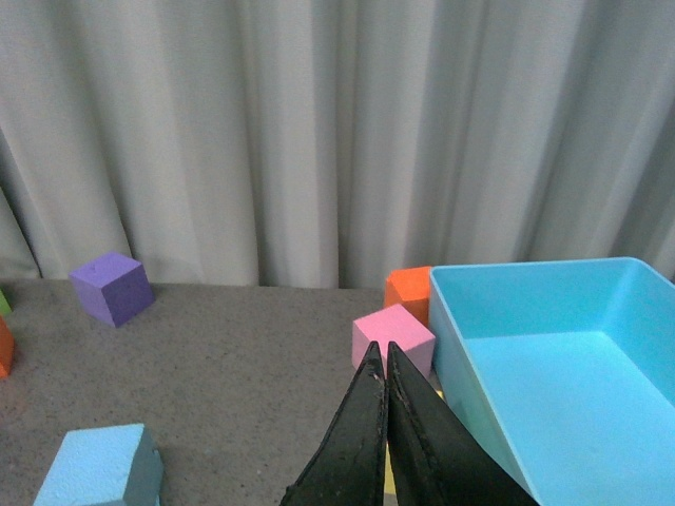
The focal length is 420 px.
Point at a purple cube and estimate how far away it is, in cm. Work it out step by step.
Location: (111, 285)
Endpoints: (82, 305), (145, 273)
Size in pixels = sqrt((145 - 82)^2 + (305 - 273)^2) = 71 px
Actual size: about 8.6 cm
Depth = focal length * actual size / size in pixels = 420 * 8.6 / 71 = 50.9 cm
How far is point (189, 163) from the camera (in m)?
0.48
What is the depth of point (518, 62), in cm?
44.8
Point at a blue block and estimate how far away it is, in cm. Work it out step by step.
Location: (109, 466)
Endpoints: (53, 464), (161, 464)
Size in pixels = 161 - 53 = 108 px
Actual size: about 7.7 cm
Depth = focal length * actual size / size in pixels = 420 * 7.7 / 108 = 29.9 cm
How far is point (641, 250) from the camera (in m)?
0.56
